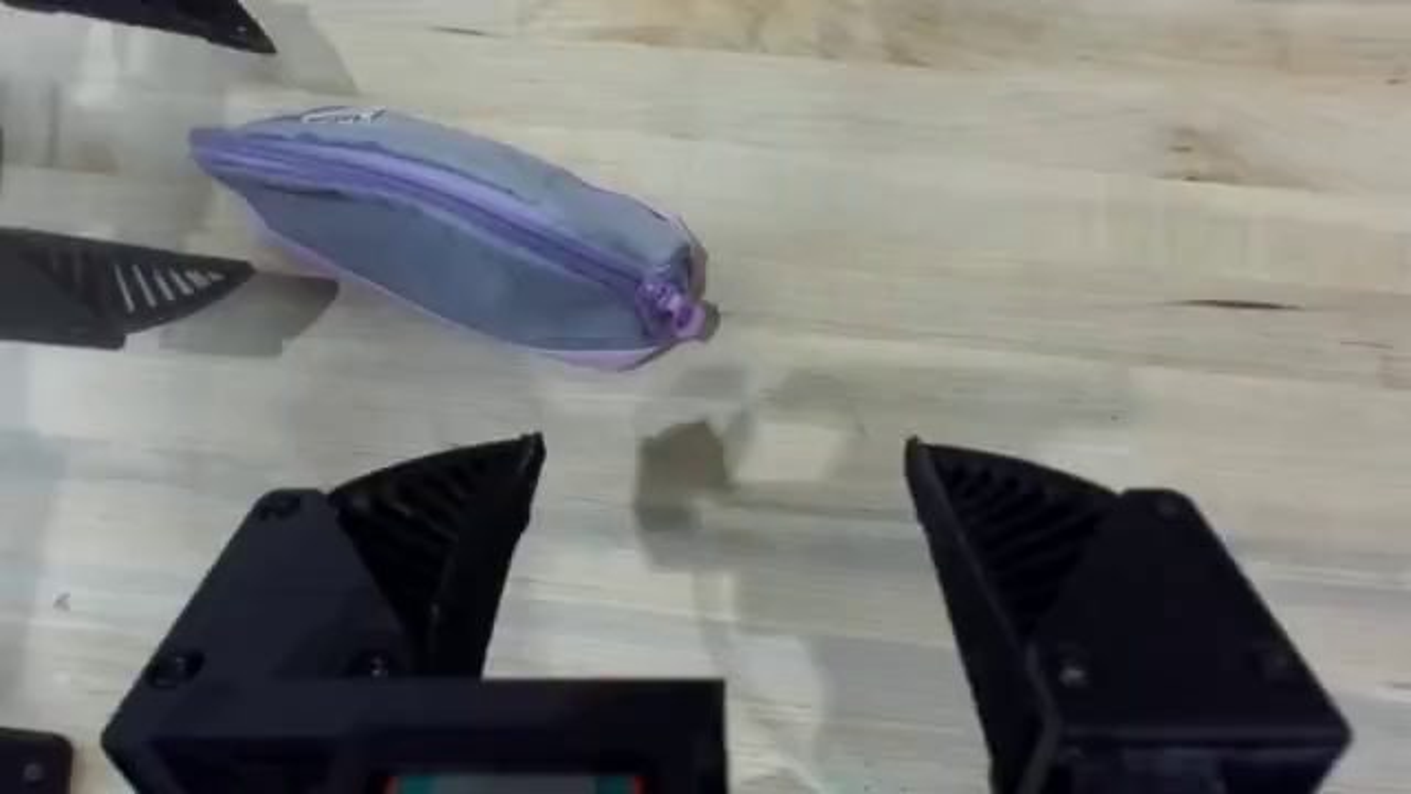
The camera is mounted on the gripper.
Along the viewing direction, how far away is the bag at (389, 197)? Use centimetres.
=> 32.4
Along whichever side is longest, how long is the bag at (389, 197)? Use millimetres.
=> 211
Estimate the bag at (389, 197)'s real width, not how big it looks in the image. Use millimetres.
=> 80
